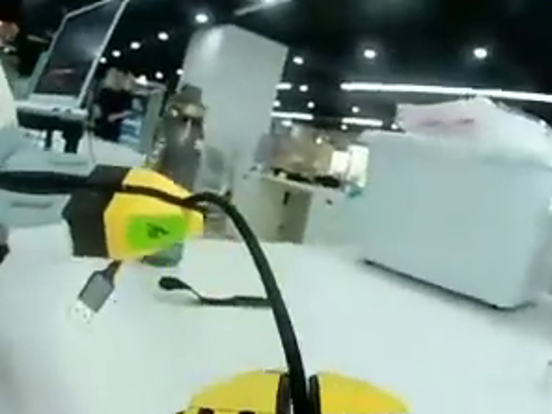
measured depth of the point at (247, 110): 5032 millimeters
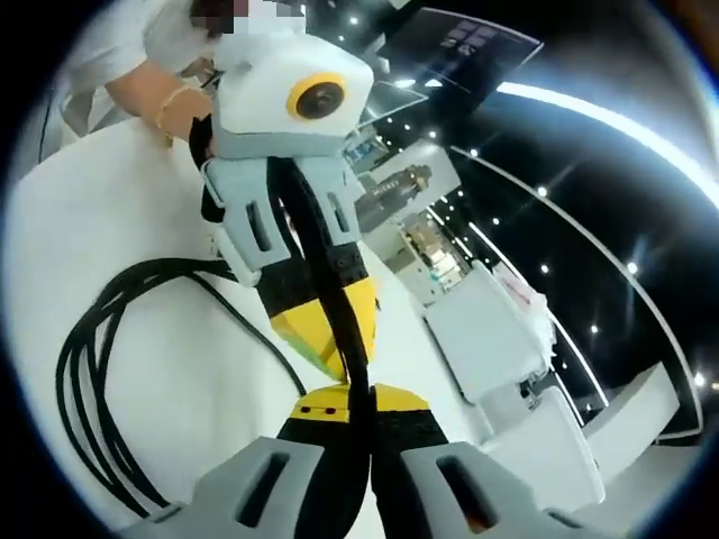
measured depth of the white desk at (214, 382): 103 millimeters
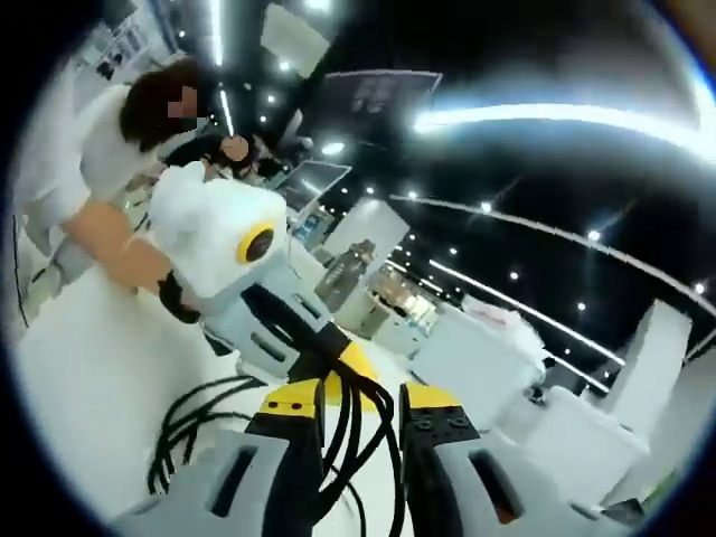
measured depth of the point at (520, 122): 1661 millimeters
